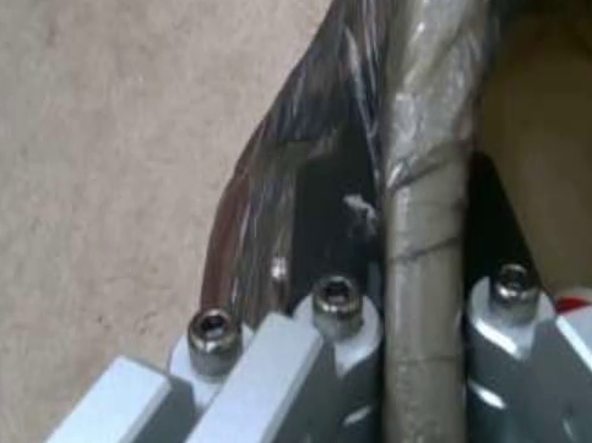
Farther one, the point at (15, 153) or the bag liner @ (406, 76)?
point at (15, 153)
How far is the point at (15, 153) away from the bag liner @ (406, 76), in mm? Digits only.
454
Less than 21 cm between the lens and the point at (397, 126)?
Yes.
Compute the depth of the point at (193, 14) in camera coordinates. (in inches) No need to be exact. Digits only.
22
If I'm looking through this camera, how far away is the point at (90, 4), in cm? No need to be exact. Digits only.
56
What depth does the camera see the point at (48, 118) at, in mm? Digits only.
497
